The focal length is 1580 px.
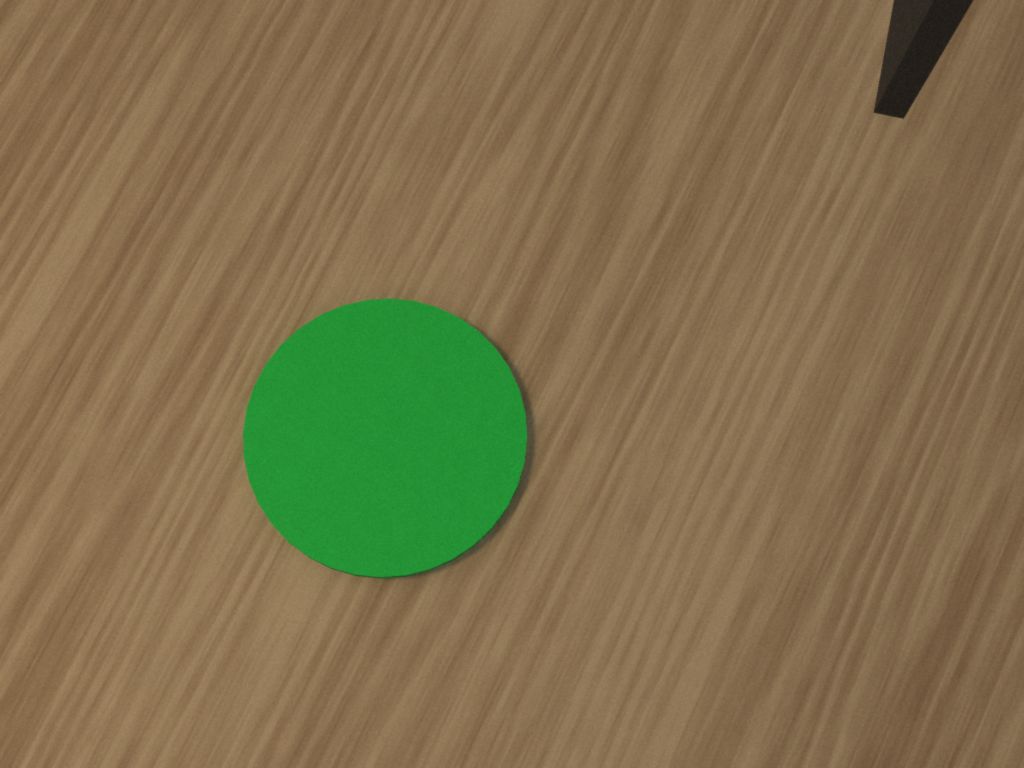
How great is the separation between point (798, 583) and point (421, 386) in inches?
5.12

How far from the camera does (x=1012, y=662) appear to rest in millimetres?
472

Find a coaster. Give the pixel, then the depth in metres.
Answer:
(385,438), 0.485 metres

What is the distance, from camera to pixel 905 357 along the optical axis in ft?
1.621

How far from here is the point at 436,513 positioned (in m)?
0.479

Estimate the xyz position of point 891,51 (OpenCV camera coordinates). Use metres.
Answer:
(0.097, -0.085, 0.403)

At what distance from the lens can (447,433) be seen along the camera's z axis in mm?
485

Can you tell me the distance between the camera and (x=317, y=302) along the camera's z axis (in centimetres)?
50.0

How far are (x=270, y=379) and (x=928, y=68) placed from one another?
8.64 inches

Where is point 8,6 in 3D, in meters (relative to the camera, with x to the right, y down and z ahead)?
(-0.168, -0.126, 0.525)

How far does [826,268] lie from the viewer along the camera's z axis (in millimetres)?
501

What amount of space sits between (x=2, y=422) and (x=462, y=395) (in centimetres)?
14.4

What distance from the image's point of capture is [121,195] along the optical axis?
0.509 m

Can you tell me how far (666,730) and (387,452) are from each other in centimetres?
11.8

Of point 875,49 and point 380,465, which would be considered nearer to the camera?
point 380,465

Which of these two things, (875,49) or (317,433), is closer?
(317,433)

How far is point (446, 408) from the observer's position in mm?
487
